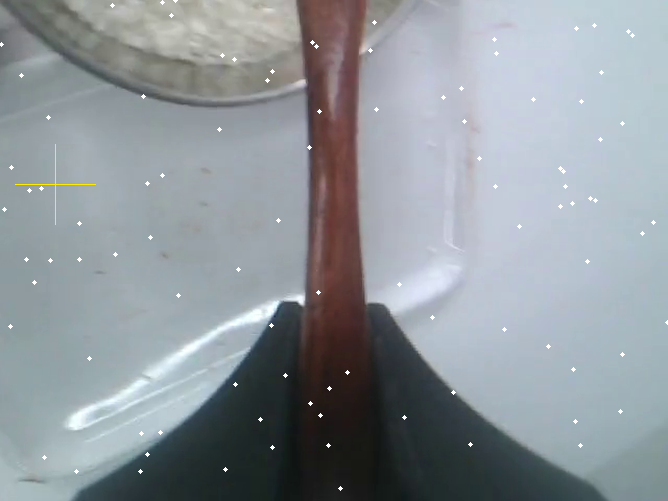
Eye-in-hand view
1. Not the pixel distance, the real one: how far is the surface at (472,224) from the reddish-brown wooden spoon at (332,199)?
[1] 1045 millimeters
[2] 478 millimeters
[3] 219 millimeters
[3]
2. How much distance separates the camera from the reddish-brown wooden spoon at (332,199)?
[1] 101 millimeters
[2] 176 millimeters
[1]
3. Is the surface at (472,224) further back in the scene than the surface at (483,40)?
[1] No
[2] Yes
[2]
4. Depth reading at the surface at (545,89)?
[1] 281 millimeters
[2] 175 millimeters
[1]
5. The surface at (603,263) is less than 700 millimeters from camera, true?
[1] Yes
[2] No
[1]
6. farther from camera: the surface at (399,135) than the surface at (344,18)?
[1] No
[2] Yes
[2]
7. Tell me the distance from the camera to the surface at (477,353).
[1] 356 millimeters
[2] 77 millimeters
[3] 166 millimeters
[1]
